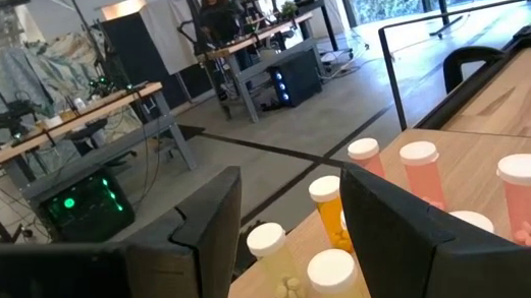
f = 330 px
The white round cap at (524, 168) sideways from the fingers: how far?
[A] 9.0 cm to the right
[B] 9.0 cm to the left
A
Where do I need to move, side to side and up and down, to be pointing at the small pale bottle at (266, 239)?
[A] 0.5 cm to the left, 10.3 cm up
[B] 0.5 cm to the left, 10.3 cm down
B
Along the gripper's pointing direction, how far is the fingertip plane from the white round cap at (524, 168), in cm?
1.3 cm
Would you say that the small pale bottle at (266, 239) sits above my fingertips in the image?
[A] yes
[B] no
B
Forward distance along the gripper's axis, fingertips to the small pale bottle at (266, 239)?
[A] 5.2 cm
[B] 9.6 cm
B
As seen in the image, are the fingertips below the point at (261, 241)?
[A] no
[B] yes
A
